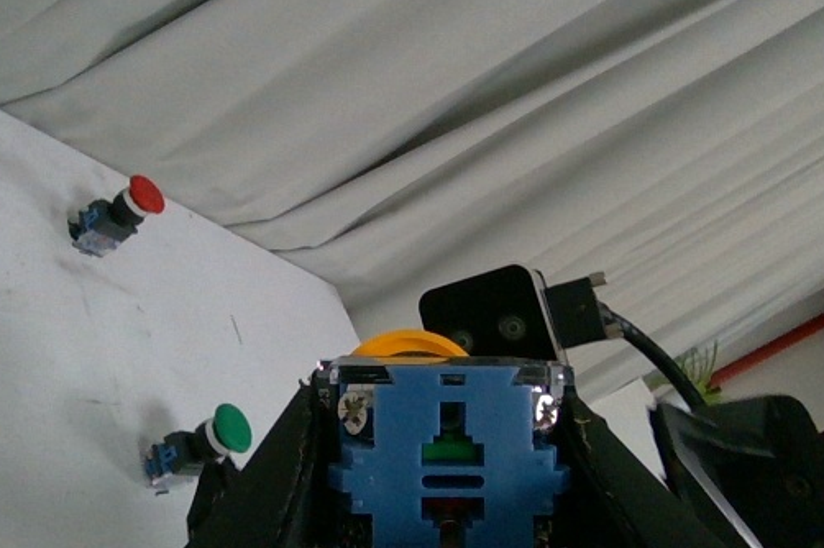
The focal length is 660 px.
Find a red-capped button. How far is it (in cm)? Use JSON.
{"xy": [148, 197], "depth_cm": 54.2}
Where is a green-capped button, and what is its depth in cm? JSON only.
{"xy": [228, 422], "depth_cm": 46.3}
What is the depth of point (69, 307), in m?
0.500
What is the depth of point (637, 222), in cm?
109.4
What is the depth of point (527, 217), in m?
0.994
